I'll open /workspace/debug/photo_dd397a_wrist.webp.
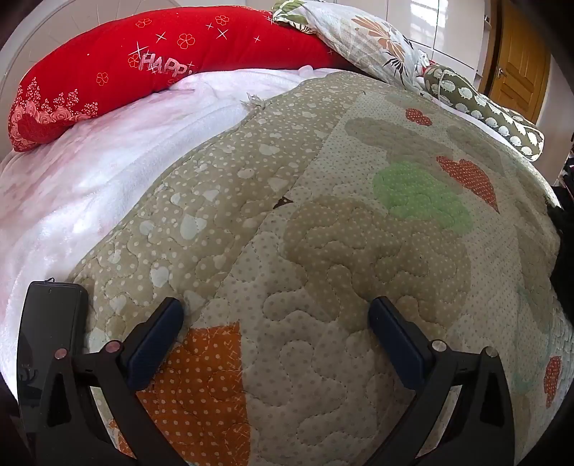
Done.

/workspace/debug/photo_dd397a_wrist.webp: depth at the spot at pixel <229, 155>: 176 mm
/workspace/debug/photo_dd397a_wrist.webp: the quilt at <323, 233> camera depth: 127 mm
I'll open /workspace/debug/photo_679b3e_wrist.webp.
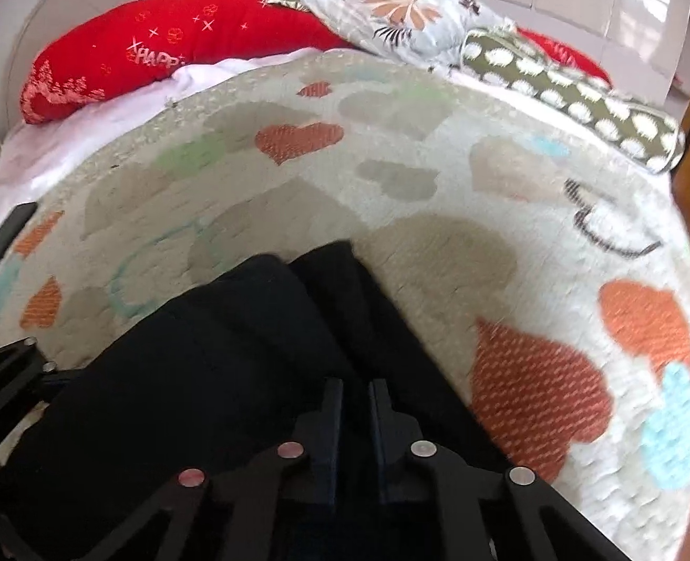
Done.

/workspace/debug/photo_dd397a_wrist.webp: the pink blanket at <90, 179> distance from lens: 178 mm
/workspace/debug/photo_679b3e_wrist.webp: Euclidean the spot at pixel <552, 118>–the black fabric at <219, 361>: 532 mm
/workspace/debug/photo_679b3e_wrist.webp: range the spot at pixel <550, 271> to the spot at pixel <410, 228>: 102 mm
